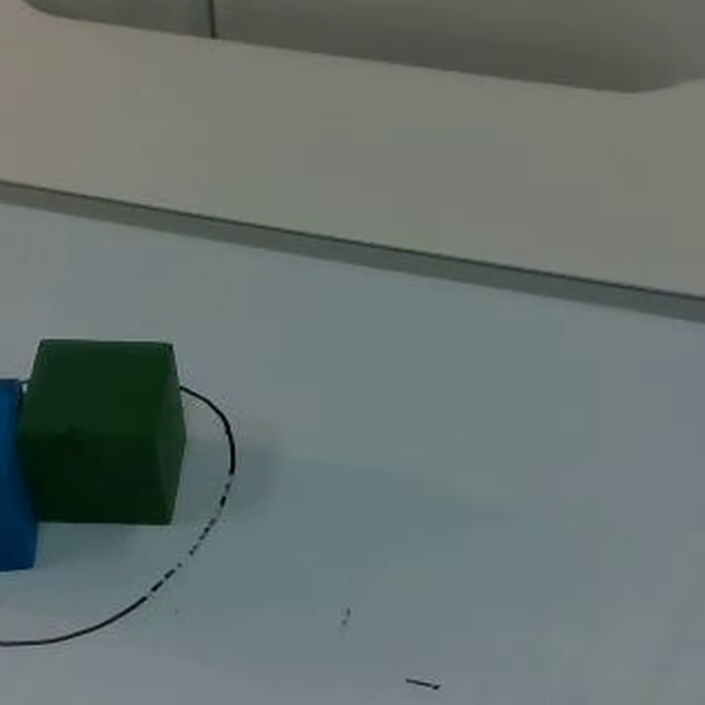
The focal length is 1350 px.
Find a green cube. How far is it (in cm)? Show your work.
Location: (103, 409)
Edges: (101, 342), (101, 522)
Apparent span = 522 − 342 = 180 px
Actual span ≈ 6.5 cm
Depth = focal length × actual span / apparent span = 1350 × 6.5 / 180 = 48.8 cm
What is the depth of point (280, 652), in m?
0.464
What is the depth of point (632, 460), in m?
0.519
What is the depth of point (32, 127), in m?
0.693
